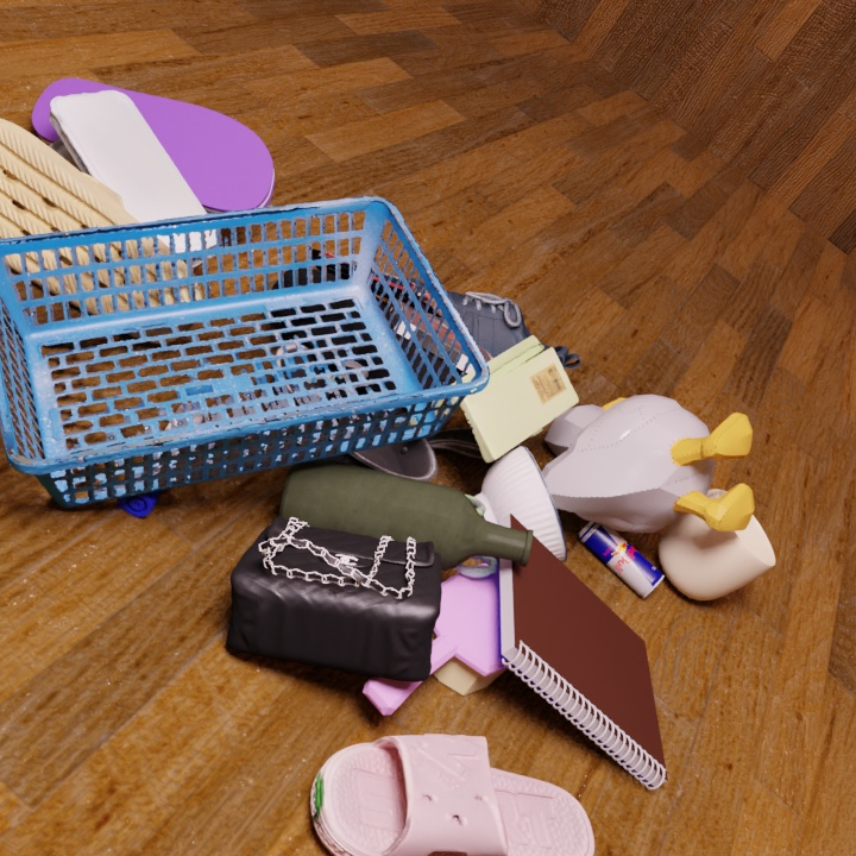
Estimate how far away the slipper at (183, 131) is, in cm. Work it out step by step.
Edges: (42, 91), (274, 189)
Actual size across the view ≈ 27.1 cm
Apparent size = √((274 - 42)² + (189 - 91)²) = 252 px
Focal length ≈ 1090 px
Distance from the camera = focal length × actual size / apparent size = 1090 × 27.1 / 252 = 117.2 cm
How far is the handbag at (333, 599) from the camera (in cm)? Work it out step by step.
Edges: (231, 582), (438, 615)
Actual size across the view ≈ 15.7 cm
Apparent size = √((438 - 231)² + (615 - 582)²) = 210 px
Distance from the camera = focal length × actual size / apparent size = 1090 × 15.7 / 210 = 81.5 cm
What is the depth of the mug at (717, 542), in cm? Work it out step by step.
Edges: (660, 564), (761, 525)
Actual size across the view ≈ 11.7 cm
Apparent size = √((761 - 660)² + (564 - 525)²) = 108 px
Distance from the camera = focal length × actual size / apparent size = 1090 × 11.7 / 108 = 118.1 cm
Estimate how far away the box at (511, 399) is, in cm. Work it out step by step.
Edges: (462, 415), (565, 351)
Actual size across the view ≈ 12.1 cm
Apparent size = √((565 - 462)² + (415 - 351)²) = 121 px
Distance from the camera = focal length × actual size / apparent size = 1090 × 12.1 / 121 = 109.0 cm
